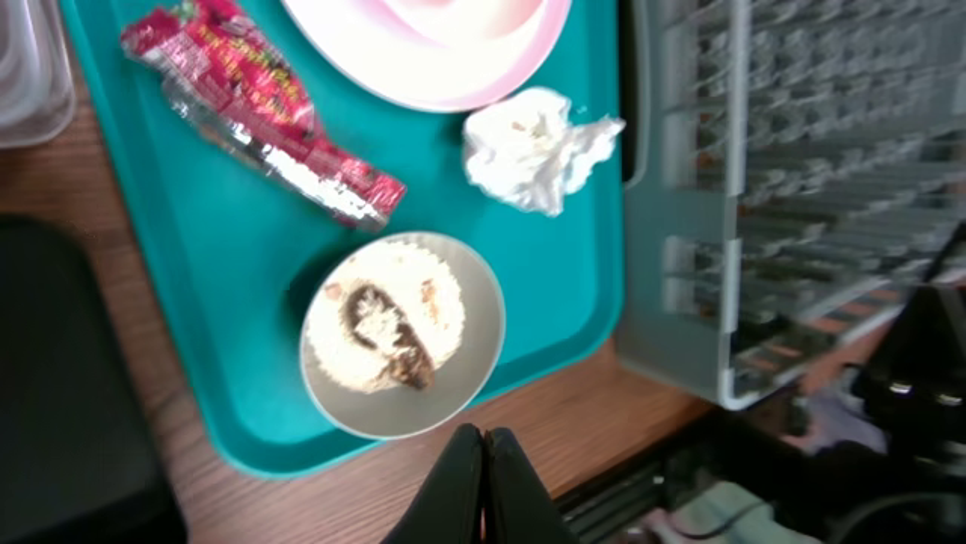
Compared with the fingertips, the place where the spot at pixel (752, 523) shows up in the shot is lower.
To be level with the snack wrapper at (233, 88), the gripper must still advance 16.3cm.
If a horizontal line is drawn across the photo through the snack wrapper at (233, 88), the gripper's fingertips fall below it.
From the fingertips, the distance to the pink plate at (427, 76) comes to 23.4cm.
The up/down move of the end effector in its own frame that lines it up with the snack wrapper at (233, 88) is 5.0cm up.
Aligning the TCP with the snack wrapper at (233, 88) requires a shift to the left.
